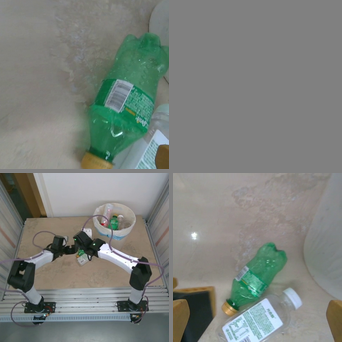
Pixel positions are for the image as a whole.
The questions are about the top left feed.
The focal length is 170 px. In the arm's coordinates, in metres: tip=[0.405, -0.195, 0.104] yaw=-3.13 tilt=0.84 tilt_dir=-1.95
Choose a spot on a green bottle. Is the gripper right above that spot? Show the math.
Green bottle: at (127, 100)
Where the gripper would land: (39, 149)
Offset right in the image ≈ 0.066 m
Offset up in the image ≈ 0.044 m
Image right, in the arm's axes = (cos(yaw), sin(yaw)) = (cos(-3.13), sin(-3.13)) = (-1.000, -0.012)
Image up, in the arm's axes = (-sin(yaw), cos(yaw)) = (0.012, -1.000)
Move = offset right × image right + offset up × image up = 0.066 × (-1.000, -0.012) + 0.044 × (0.012, -1.000) = (-0.065, -0.045) m
New position = tip + move = (0.405, -0.195) + (-0.065, -0.045) = (0.340, -0.240) m
Distance to move = √((-0.065)² + (-0.045)²) = 0.079 m
Lined up (within 0.02 m)? 0.079 ≥ 0.02, so no
